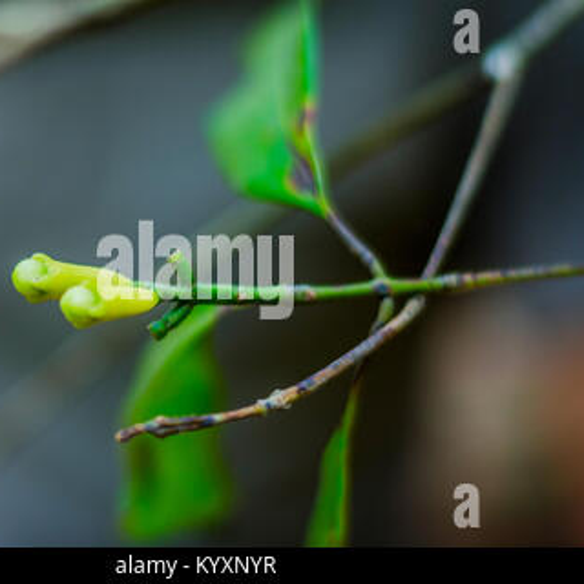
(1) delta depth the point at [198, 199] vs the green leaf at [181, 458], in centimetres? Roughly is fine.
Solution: 8 centimetres
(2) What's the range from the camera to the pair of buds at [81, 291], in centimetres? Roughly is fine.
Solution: 12 centimetres
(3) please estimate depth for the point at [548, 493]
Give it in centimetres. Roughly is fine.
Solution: 23 centimetres
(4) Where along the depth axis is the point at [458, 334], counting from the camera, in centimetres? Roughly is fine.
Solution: 24 centimetres
